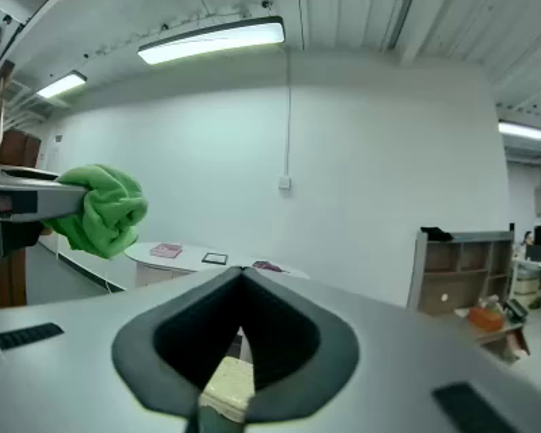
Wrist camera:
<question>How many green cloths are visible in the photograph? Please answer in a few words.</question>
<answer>One green cloth.</answer>
<question>Checking: how far is the spot at pixel (382, 248) from my camera right now (m)? Round it.</question>
<answer>1.4 metres</answer>
<question>What is the direct line distance between the spot at pixel (303, 244) and the cloth at (104, 207) (m)? Round it.</question>
<answer>1.4 metres</answer>
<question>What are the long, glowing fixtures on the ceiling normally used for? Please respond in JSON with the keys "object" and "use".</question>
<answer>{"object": "ceiling light", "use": "illuminating a room"}</answer>
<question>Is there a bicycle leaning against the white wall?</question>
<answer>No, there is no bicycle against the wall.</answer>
